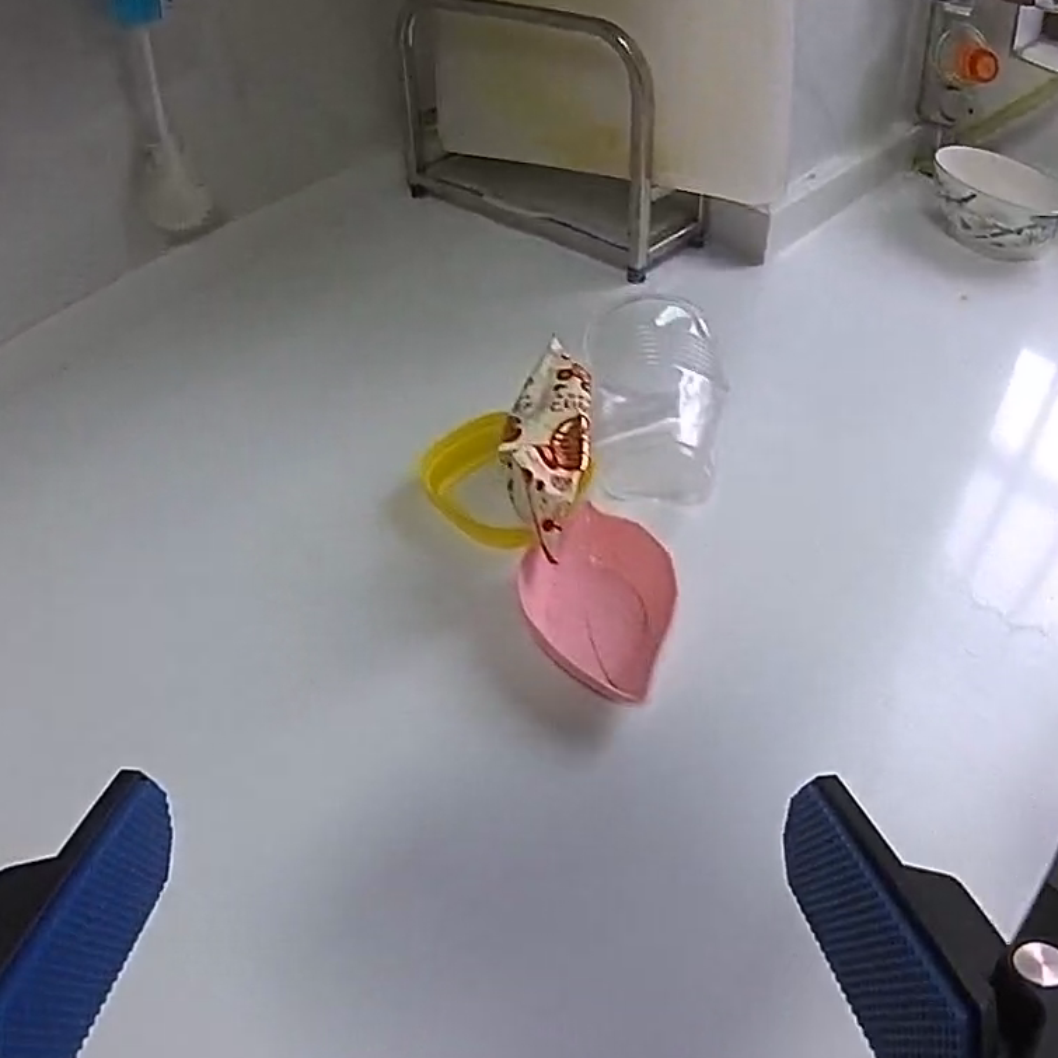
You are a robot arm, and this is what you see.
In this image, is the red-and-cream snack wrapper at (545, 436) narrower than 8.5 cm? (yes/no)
yes
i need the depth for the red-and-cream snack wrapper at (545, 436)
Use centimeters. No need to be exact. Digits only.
36
